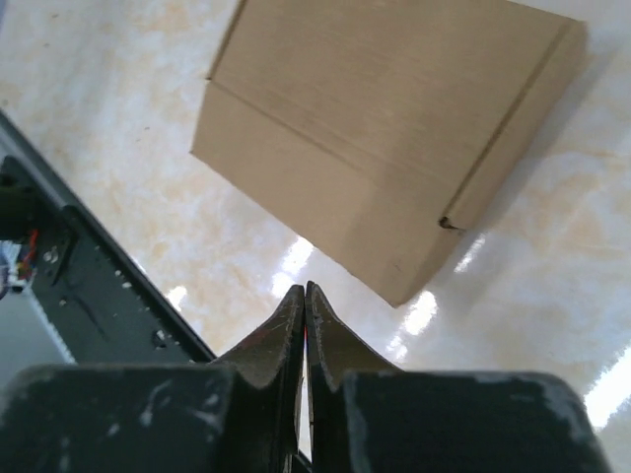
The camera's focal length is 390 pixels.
The spot at (495, 57) nearer to the lens than the spot at (572, 299)? True or false?
true
By how much does the camera's distance to the spot at (35, 107) exceed its distance to the spot at (593, 24) in centimeters?
29.4 cm
Find the distance between the spot at (593, 24) and the spot at (394, 264). Report lengths in centimeters.
15.1 cm
Camera-to-spot at (558, 322) range in centimeters?
18.8 cm
Depth to the spot at (415, 39), please. Report lengths in centimeters.
17.6 cm
please estimate depth for the spot at (394, 264)
Report lengths in centimeters.
17.9 cm
